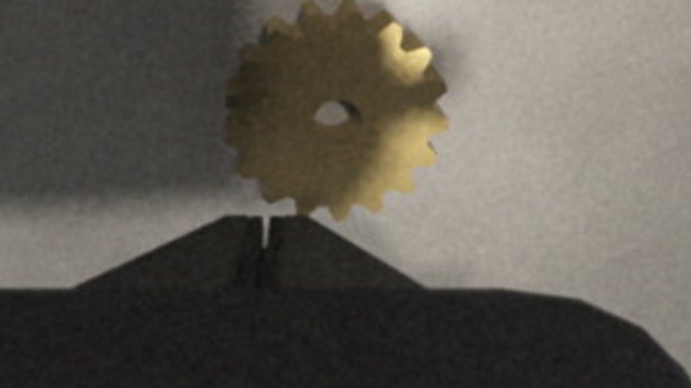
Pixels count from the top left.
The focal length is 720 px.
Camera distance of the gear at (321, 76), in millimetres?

About 145mm from the camera.

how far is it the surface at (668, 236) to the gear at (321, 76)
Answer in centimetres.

10.3cm or so.

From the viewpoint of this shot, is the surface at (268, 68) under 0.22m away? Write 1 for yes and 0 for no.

1

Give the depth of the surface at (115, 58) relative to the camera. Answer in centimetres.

Its depth is about 14.9cm.

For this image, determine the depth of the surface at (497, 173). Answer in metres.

Approximately 0.174m.

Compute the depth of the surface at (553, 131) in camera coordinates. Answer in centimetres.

I'd estimate 17.0cm.

